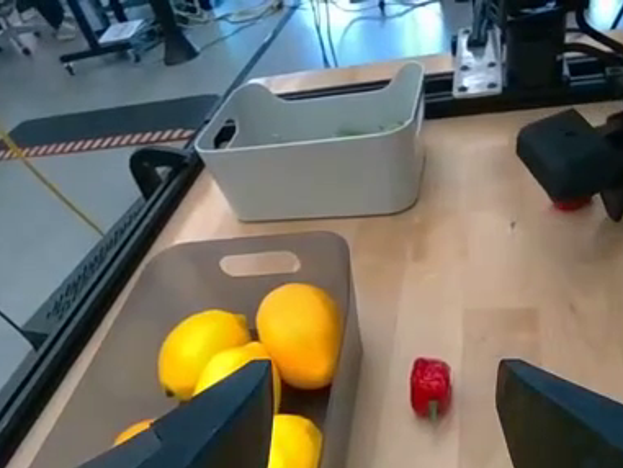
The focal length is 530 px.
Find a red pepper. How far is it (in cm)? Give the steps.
Pixel: (429, 377)
Edge pixels: (430, 359), (430, 419)
Size in pixels = 419 - 359 = 60 px
Actual size ≈ 3.6 cm
Distance = focal length · actual size / size in pixels = 530 · 3.6 / 60 = 31.8 cm
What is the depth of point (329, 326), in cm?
31.6
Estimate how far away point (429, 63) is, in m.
0.657
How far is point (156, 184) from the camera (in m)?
0.592
